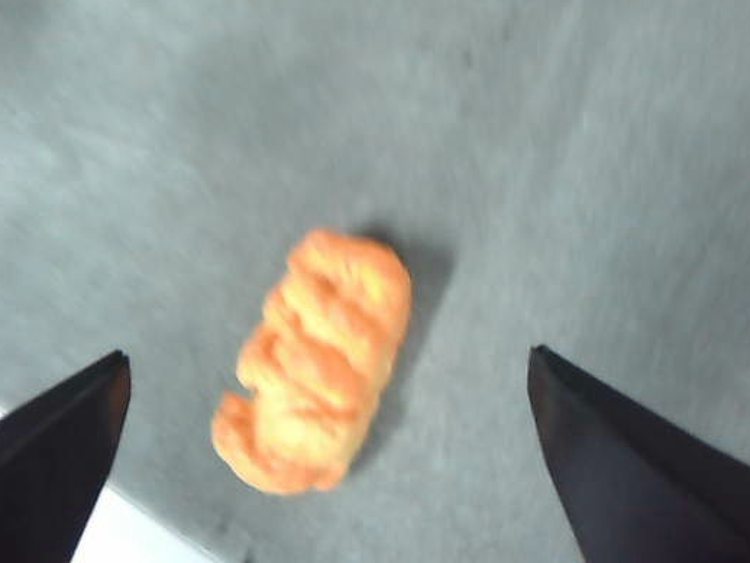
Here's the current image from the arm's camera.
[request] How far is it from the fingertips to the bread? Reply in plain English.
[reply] Something like 13.5 cm.
